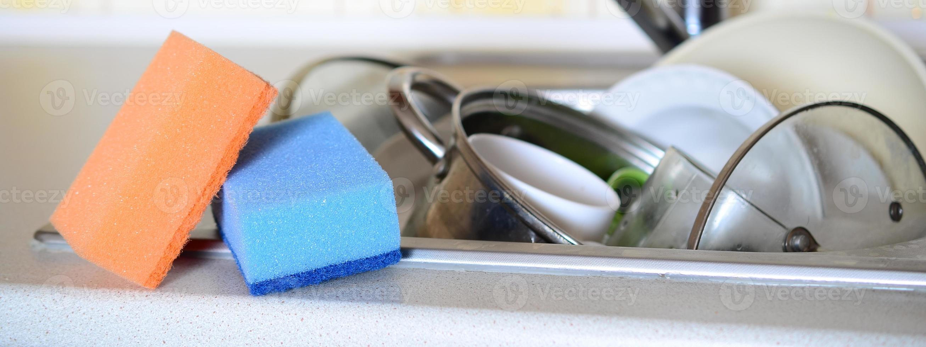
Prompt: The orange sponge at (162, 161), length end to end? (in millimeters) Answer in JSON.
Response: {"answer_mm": 104}

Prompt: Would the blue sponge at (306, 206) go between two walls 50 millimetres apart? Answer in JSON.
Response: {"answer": false}

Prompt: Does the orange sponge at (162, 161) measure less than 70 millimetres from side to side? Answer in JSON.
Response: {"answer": true}

